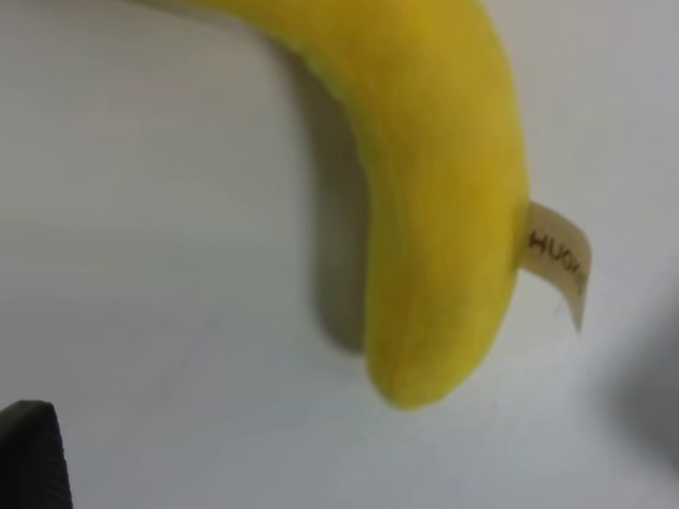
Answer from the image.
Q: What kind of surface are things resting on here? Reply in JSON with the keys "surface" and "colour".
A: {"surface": "plain, flat surface", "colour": "white or light grey"}
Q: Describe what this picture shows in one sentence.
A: A slightly blurry close-up shows a yellow plush-looking toy banana with a small fabric tag on its side, lying on a pale surface, with dark shapes at the lower left corner and right edge.
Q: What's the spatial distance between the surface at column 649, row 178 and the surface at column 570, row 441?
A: 9.9 cm
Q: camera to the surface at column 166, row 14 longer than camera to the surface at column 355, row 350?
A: No
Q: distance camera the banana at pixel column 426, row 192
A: 19.4 cm
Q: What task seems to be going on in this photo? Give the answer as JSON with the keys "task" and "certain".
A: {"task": "possibly reaching for or picking up the toy banana", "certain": false}
